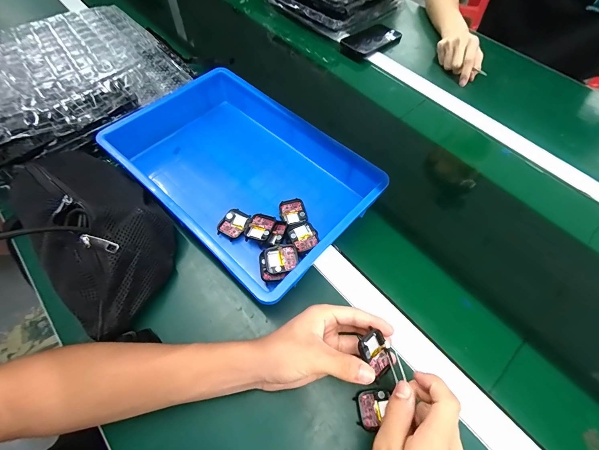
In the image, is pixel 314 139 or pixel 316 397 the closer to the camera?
pixel 316 397

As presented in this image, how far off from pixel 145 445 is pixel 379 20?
0.966 m

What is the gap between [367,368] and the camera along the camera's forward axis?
0.904 ft

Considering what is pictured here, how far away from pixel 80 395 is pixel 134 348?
0.054 meters

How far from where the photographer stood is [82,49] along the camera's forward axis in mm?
435

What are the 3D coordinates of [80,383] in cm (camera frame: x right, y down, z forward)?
(-20.3, 14.7, 26.9)

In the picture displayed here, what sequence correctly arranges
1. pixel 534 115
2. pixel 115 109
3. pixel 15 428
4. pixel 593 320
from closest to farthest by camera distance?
pixel 15 428 → pixel 115 109 → pixel 534 115 → pixel 593 320

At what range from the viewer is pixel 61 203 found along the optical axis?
317 mm

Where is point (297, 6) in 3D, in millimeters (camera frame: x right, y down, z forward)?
(-5, -537, 713)

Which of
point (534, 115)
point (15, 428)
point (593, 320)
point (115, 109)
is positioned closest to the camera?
point (15, 428)

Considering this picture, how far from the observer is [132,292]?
335mm

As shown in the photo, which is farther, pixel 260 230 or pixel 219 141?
pixel 219 141

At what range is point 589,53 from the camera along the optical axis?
72.6 cm

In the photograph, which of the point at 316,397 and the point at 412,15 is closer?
the point at 316,397

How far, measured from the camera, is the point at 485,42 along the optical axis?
694 mm

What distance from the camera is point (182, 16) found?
4.227 feet

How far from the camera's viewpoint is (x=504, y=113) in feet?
2.171

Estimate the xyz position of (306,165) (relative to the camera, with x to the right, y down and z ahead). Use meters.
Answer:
(0.012, -0.101, 0.493)

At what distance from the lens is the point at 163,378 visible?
28.2 cm

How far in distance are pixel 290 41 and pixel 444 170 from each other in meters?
0.709

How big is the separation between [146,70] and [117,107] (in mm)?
109

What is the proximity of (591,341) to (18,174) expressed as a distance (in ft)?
4.085

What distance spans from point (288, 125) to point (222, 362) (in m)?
0.353
